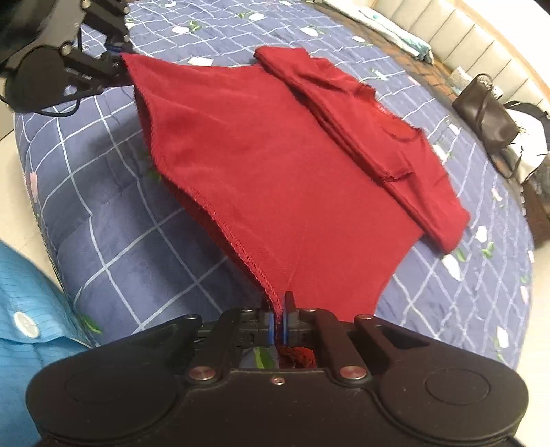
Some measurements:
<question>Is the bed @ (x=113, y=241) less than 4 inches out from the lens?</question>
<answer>no</answer>
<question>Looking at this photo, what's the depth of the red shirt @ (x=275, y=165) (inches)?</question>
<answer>11.9 inches or so.</answer>
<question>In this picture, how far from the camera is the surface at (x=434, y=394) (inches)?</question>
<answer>1.7 inches from the camera.</answer>
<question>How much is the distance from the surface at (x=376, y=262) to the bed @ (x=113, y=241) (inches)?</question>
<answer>That's roughly 11.5 inches.</answer>
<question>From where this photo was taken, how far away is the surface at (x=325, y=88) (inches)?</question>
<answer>Its depth is about 15.7 inches.</answer>
